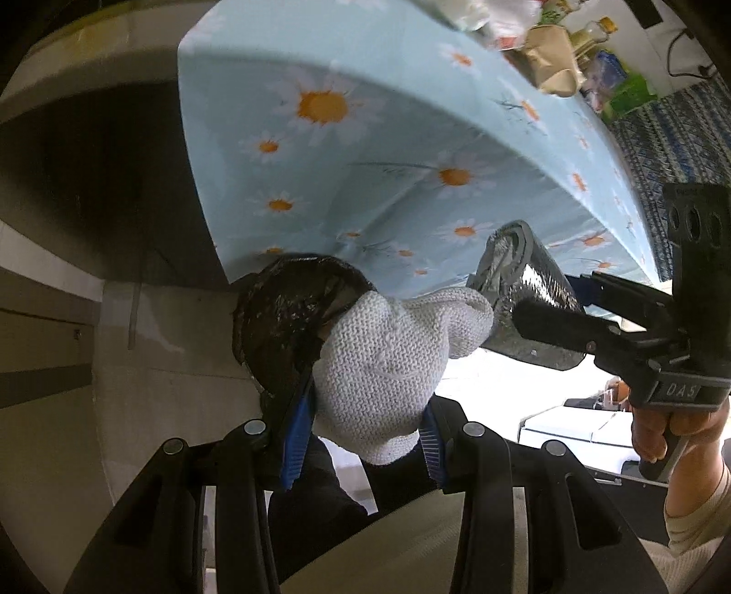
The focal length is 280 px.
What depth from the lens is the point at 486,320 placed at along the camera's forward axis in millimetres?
105

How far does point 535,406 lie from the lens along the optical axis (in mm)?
1350

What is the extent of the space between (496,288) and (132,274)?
3.160ft

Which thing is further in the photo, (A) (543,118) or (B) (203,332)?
(B) (203,332)

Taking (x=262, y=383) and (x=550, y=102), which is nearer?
(x=550, y=102)

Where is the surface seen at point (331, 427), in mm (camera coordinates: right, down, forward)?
(-13, 45, 96)

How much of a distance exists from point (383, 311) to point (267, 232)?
26.0cm

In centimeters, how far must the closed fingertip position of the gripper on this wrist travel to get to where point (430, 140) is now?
13.9

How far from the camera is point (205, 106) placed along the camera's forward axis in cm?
10.5

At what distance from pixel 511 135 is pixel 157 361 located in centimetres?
98.2

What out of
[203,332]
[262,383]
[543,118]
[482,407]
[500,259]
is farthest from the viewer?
[482,407]

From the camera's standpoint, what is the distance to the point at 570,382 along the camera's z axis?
1553 mm

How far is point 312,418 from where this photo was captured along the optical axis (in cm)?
9.4

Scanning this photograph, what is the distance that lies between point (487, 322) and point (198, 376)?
89.8 cm

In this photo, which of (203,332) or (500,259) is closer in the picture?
(500,259)

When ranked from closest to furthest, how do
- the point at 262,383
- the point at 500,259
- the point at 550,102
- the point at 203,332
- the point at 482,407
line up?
the point at 500,259 → the point at 550,102 → the point at 262,383 → the point at 203,332 → the point at 482,407

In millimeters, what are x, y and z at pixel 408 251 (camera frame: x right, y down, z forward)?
(52, -67, 346)

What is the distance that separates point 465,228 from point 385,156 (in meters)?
0.131

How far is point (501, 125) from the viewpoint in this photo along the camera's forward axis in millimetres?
134

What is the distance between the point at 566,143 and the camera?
18.7 centimetres

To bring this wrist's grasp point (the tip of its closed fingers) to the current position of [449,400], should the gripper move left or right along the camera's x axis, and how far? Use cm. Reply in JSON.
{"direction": "right", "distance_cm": 2.9}

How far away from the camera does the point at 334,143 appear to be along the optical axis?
0.503 feet

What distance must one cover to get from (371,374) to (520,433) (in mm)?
1605

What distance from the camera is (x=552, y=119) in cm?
18.5

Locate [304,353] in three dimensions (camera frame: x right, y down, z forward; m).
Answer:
(-0.121, 0.093, 0.527)

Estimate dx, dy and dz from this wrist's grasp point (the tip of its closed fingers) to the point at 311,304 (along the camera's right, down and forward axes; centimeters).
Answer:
(-10.5, -3.7, 39.5)

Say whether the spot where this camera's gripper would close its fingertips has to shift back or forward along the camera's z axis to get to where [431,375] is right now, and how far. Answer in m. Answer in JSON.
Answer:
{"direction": "back", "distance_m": 0.042}
